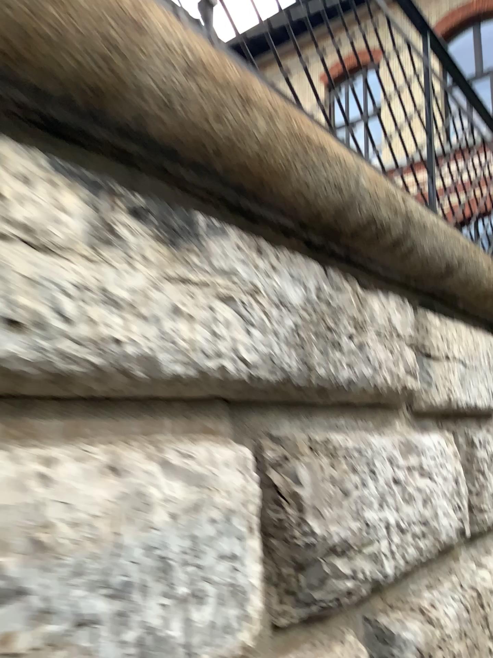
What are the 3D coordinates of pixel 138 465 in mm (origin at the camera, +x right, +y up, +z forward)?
(-153, -205, 780)

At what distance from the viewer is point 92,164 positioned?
2.94ft

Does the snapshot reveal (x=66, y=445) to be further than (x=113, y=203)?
No

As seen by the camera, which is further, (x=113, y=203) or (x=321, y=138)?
(x=321, y=138)

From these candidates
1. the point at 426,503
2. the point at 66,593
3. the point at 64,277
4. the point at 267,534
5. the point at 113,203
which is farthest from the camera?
the point at 426,503

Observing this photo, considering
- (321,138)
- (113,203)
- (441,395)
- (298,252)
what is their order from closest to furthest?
(113,203) < (321,138) < (298,252) < (441,395)

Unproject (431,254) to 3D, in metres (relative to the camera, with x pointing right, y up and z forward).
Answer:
(0.56, 0.20, 1.65)

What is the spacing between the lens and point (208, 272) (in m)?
0.95

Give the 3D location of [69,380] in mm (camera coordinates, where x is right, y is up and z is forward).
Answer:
(-245, -81, 759)

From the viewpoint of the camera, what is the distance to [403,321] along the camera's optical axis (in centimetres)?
161

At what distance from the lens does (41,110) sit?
80 cm

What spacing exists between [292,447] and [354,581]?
31 cm

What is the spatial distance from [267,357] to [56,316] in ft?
1.49

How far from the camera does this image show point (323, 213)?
1231mm

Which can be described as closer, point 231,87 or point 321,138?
point 231,87

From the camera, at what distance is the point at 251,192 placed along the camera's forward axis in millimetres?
1129

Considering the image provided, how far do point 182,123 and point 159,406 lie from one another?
1.54 feet

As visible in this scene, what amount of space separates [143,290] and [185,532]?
1.20ft

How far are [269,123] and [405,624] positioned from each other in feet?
3.89

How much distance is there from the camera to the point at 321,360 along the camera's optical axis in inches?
48.0

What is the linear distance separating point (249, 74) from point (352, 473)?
0.88 metres

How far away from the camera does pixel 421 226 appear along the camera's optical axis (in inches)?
60.2

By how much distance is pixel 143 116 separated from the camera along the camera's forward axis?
32.6 inches
